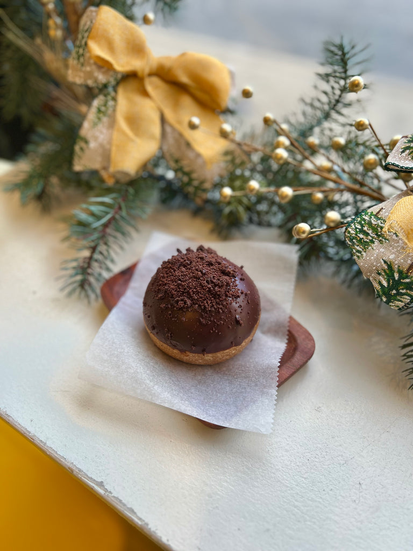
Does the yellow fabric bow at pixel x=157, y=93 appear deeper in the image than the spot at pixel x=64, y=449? yes
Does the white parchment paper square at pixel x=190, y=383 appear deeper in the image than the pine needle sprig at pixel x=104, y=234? no
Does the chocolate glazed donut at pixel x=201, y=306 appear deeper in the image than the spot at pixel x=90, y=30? no
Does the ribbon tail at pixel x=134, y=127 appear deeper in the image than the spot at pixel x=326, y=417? yes
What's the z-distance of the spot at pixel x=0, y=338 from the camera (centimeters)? about 50.5 cm
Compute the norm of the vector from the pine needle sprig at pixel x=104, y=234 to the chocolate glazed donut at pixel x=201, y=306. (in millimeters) about 139 mm
